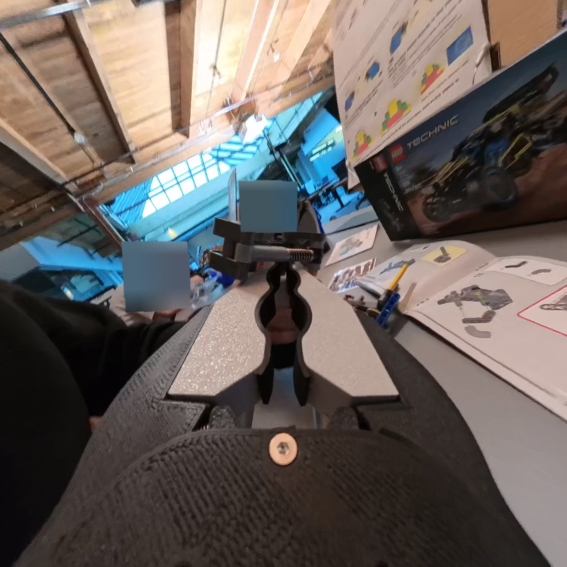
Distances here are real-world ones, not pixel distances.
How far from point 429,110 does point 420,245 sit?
0.700ft

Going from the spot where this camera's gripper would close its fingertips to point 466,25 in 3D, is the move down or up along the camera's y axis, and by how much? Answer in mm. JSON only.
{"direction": "up", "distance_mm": 315}

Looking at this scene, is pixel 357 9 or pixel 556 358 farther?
pixel 357 9

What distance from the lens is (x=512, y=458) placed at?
10.8 centimetres

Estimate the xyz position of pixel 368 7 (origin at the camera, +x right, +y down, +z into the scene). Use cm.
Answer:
(15.9, -51.4, 44.3)

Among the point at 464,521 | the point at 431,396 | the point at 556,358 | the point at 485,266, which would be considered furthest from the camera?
the point at 485,266

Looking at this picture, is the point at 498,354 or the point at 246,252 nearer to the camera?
the point at 246,252

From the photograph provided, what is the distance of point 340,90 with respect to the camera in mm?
537

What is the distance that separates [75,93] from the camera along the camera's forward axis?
300.9 cm

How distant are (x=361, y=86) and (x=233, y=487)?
63.6 cm

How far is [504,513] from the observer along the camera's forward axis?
0.147ft

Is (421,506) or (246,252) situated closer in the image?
(421,506)

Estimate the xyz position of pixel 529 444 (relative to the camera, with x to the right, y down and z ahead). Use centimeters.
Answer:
(11.3, 7.4, 10.9)

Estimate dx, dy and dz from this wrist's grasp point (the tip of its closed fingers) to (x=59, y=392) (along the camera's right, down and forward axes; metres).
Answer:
(-0.238, 0.130, 0.099)

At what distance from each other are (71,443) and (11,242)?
5.580 meters

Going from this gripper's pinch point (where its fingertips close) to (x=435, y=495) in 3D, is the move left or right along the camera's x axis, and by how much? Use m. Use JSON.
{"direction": "right", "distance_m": 0.028}

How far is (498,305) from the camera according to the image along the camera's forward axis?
17.7 cm

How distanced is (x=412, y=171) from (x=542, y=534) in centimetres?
32.4

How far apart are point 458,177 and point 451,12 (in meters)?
0.248

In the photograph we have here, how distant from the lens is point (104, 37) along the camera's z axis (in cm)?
261.2

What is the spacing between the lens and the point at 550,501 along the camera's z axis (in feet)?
0.303

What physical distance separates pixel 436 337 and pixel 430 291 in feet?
0.211

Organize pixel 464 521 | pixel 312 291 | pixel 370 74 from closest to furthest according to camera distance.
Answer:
pixel 464 521
pixel 312 291
pixel 370 74

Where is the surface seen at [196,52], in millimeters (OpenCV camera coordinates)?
(-1161, -3070, 3164)

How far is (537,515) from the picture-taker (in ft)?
0.301

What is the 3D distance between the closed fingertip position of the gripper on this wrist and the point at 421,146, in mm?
248

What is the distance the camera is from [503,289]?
0.611 ft
